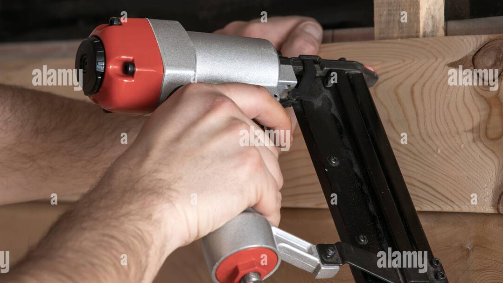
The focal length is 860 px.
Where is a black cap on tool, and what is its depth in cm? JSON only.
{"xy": [91, 64], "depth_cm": 58.6}
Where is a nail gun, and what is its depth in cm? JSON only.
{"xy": [333, 153], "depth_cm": 64.0}
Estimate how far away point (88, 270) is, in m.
0.503
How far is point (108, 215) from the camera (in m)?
0.531
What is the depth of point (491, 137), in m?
0.688
